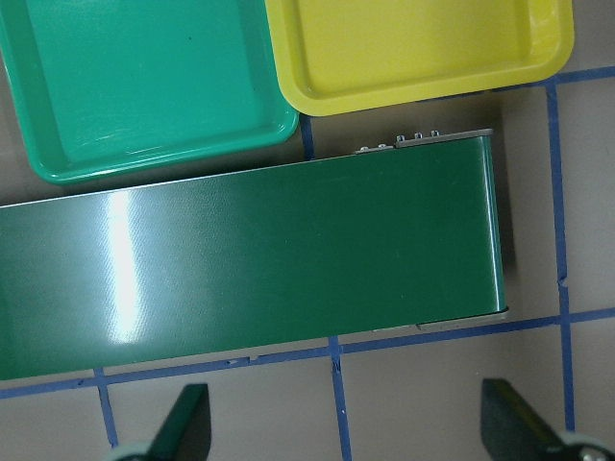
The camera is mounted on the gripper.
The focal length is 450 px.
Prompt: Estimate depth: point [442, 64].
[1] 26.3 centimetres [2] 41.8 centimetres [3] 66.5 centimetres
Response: [2] 41.8 centimetres

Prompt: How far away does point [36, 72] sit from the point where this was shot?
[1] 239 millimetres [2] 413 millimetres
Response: [2] 413 millimetres

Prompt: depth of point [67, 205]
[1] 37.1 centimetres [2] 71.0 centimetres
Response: [1] 37.1 centimetres

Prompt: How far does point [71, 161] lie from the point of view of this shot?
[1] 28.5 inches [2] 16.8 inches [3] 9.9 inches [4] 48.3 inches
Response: [2] 16.8 inches

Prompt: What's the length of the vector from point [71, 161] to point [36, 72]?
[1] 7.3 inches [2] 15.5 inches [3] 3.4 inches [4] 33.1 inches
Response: [3] 3.4 inches

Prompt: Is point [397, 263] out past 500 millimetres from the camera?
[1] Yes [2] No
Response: [2] No

